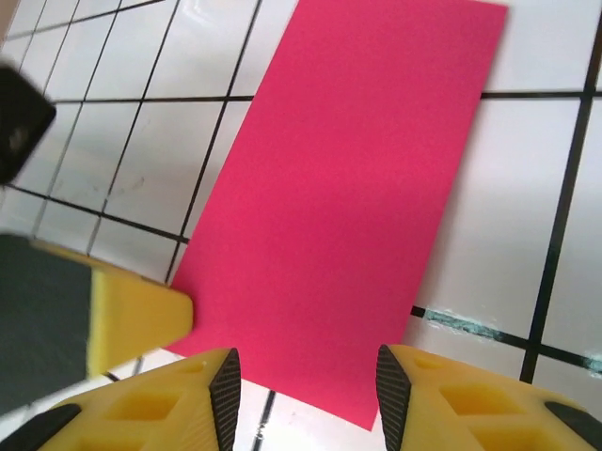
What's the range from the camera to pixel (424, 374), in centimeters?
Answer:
7.3
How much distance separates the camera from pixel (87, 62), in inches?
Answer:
14.9
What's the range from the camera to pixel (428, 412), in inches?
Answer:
2.4
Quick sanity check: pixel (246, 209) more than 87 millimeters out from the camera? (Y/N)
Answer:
Y.
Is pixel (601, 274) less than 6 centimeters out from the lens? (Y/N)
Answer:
N.
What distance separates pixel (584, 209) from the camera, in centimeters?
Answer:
13.5
